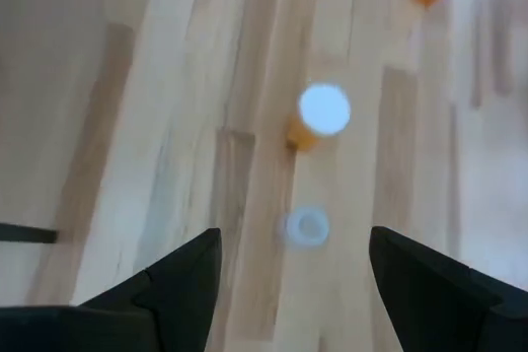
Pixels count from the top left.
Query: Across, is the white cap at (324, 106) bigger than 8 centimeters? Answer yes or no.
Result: no
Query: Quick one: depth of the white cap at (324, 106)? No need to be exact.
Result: 28 centimeters
